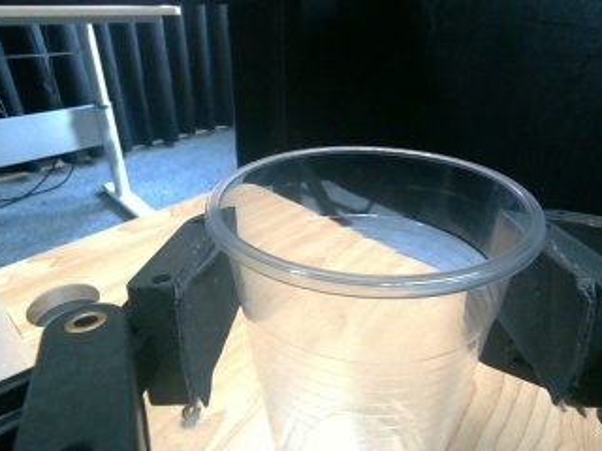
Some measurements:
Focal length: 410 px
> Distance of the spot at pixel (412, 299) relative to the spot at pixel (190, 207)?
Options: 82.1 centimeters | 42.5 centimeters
42.5 centimeters
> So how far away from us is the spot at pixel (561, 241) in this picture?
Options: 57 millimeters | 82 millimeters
82 millimeters
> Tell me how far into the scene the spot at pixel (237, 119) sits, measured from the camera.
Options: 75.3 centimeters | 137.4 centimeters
137.4 centimeters
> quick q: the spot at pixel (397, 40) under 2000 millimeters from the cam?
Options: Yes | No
Yes
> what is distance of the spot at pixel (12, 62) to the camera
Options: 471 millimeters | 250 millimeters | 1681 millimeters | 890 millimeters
1681 millimeters
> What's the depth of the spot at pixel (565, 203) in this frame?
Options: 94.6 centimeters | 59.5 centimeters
94.6 centimeters
